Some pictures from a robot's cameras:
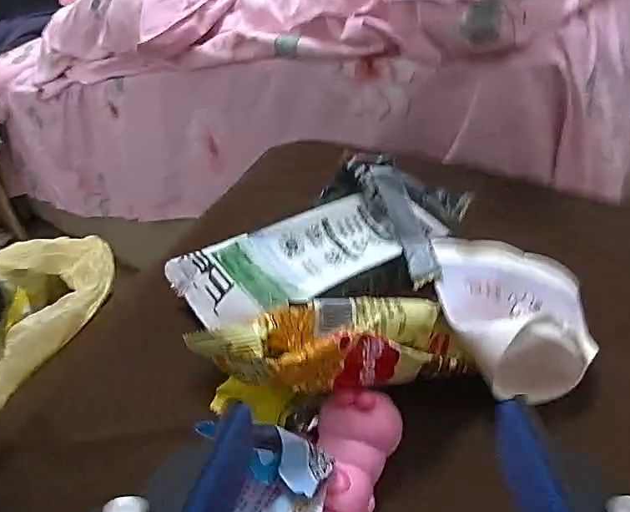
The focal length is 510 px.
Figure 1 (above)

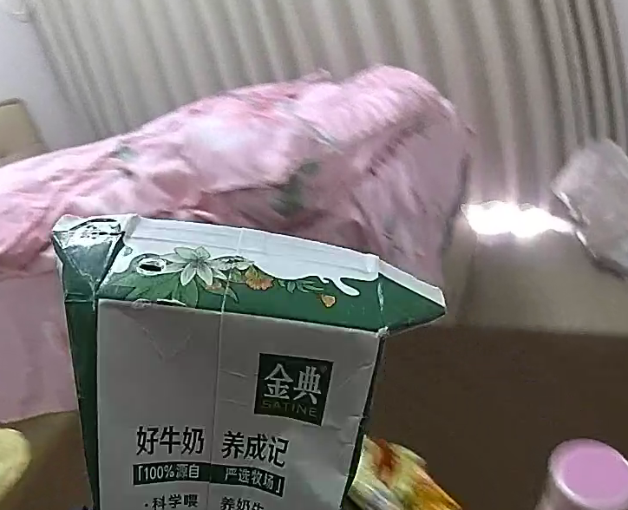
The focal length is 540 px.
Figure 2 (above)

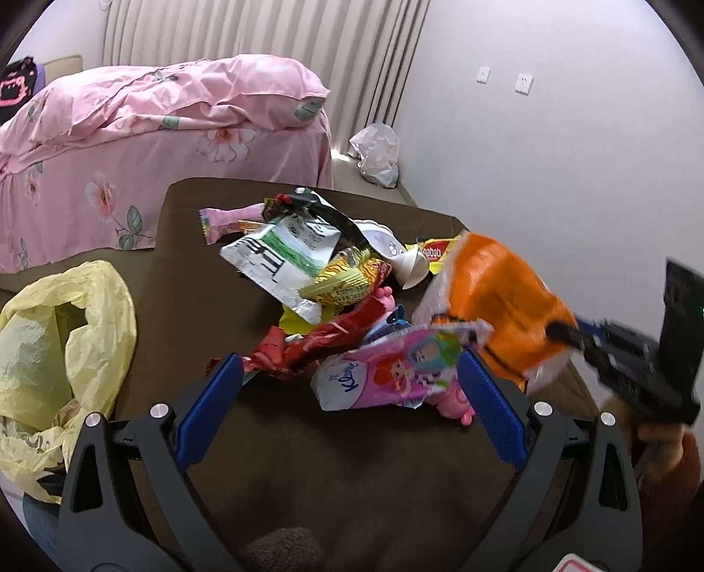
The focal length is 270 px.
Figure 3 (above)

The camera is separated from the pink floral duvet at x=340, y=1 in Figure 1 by 50.2cm.
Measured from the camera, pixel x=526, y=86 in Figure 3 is 66.5cm away.
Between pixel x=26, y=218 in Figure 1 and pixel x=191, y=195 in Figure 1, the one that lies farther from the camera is pixel x=26, y=218 in Figure 1.
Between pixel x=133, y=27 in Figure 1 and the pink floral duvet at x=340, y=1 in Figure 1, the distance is 31.9cm.
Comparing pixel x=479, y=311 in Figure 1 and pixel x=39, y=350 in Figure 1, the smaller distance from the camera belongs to pixel x=479, y=311 in Figure 1.
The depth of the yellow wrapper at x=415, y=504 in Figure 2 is 27.6cm.
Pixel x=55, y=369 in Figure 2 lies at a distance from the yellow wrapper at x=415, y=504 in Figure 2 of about 74.6cm.
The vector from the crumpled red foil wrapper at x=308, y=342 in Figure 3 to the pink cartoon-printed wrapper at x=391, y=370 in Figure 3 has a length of 5.3cm.
